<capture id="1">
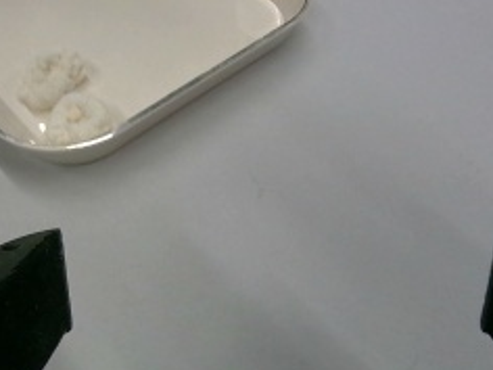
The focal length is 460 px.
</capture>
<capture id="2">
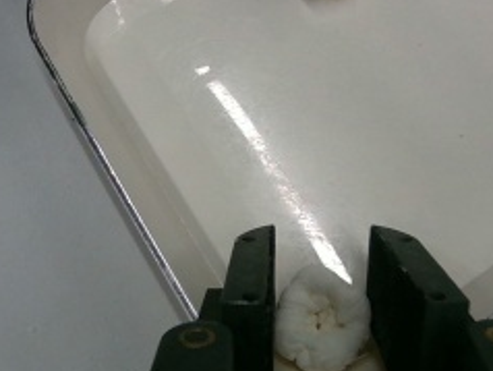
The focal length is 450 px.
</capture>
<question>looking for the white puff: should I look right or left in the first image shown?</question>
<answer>left</answer>
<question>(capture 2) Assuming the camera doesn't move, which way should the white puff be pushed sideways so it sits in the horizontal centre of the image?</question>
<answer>left</answer>
